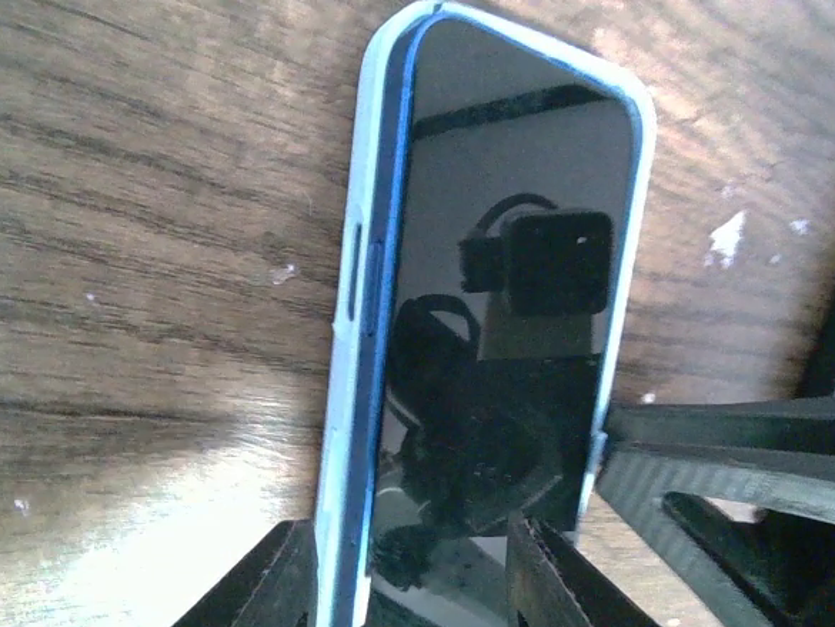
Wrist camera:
Input: How far does the TCP still need to travel forward to reach the level of the phone at (x=503, y=146)?
a. 75mm
b. 53mm
c. 37mm
Output: b
Input: If you want to line up with the phone at (x=503, y=146), is it a left or a right move?
a. right
b. left
Output: a
Input: image from the wrist: is it up or down to get on the phone at (x=503, y=146)
a. down
b. up
Output: b
